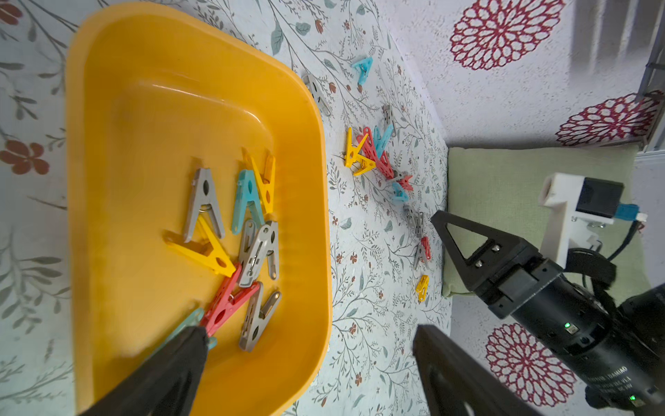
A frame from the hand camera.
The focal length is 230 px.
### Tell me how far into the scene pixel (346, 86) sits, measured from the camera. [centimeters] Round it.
36 cm

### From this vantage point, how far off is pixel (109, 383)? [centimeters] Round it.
14 cm

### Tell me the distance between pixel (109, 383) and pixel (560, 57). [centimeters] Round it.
81 cm

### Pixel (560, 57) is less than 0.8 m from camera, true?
Yes

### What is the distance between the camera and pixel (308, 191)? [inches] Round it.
9 in

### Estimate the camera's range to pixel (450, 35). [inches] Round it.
19 in

